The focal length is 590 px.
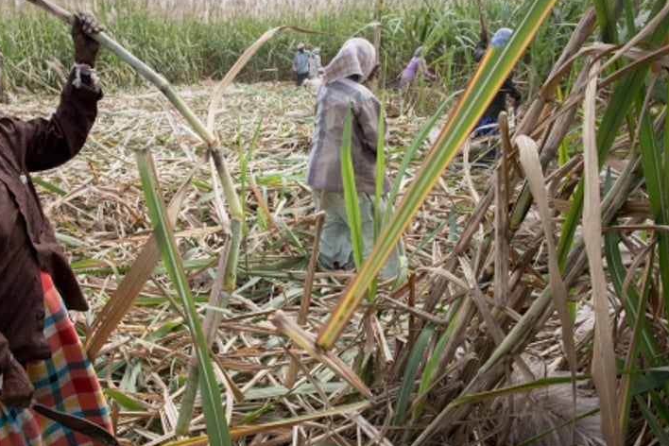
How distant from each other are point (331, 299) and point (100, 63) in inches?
229

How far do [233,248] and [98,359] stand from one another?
1025 mm

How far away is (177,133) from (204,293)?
3.74 ft

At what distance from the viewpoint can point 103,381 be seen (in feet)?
6.20

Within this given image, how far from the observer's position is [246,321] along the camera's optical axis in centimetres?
211

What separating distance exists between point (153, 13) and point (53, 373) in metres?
8.23

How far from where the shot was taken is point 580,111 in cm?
117

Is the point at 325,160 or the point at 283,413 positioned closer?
the point at 283,413

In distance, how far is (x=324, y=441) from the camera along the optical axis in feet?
3.90

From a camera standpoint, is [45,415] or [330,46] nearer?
[45,415]

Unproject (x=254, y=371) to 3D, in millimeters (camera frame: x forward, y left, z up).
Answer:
(1879, 257, -476)

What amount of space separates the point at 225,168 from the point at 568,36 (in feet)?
13.1

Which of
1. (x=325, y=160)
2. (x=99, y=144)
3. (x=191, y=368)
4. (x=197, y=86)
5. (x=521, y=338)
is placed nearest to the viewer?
(x=521, y=338)

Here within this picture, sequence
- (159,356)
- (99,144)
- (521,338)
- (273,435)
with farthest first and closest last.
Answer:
(99,144)
(159,356)
(273,435)
(521,338)

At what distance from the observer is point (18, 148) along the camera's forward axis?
1438 millimetres

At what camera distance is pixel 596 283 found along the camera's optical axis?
64cm

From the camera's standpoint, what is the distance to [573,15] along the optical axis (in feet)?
15.1

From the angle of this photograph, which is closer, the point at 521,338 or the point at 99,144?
the point at 521,338

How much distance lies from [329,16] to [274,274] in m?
6.15

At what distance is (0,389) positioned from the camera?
4.07 ft

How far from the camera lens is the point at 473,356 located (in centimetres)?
110

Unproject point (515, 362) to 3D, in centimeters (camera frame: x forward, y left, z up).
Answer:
(103, -31, -24)

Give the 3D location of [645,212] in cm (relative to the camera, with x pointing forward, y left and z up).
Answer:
(92, -47, 2)
